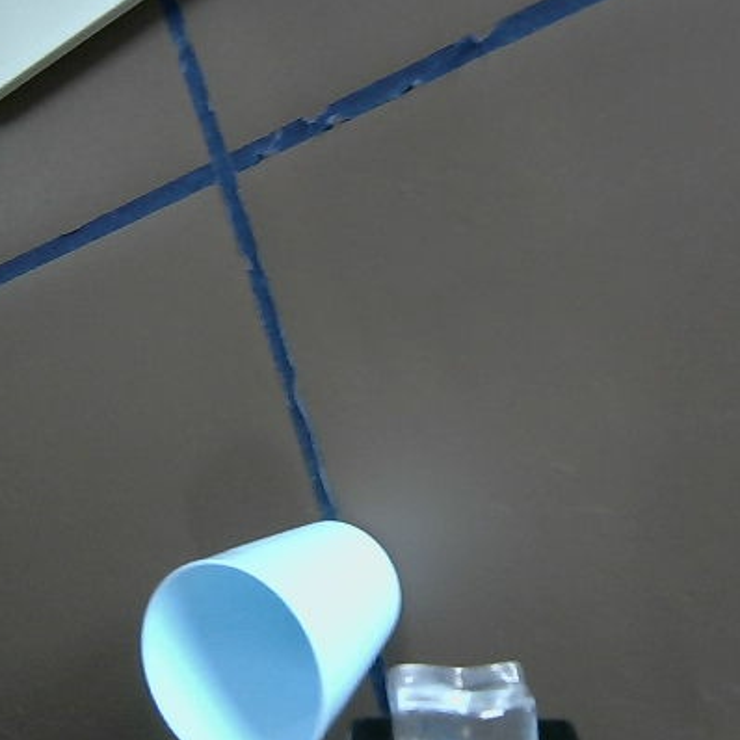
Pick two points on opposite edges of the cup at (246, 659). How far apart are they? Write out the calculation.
Actual size: about 9.9 cm
Edge pixels: (151, 691), (398, 609)
Size in the image = sqrt((398 - 151)^2 + (691 - 609)^2) = 260 px
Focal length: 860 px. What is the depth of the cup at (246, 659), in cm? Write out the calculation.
Distance from the camera = focal length * actual size / size in the image = 860 * 9.9 / 260 = 32.7 cm
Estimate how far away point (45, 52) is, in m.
0.411
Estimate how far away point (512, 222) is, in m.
0.330
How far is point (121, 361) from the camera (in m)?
0.418
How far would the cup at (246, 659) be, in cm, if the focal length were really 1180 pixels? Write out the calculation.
Distance from the camera = focal length * actual size / size in the image = 1180 * 9.9 / 260 = 44.9 cm
